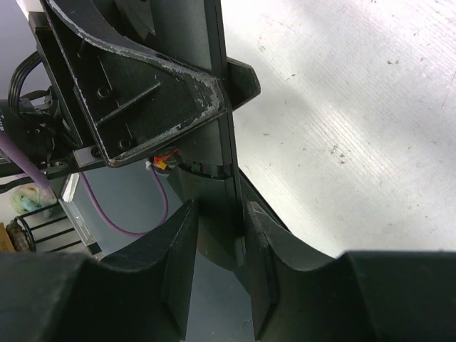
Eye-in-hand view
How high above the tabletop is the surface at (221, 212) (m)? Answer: 0.218 meters.
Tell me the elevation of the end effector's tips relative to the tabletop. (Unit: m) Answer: 0.210 meters.
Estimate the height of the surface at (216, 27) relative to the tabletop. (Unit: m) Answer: 0.227 meters.
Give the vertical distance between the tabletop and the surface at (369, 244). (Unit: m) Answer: 0.000 meters.
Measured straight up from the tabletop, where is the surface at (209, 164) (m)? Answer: 0.220 meters.
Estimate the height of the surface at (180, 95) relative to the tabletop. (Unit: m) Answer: 0.234 meters.
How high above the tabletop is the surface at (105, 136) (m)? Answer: 0.240 meters.
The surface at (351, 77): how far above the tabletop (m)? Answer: 0.000 meters.
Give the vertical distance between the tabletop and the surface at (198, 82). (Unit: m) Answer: 0.236 meters.
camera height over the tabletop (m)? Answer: 0.319 meters.
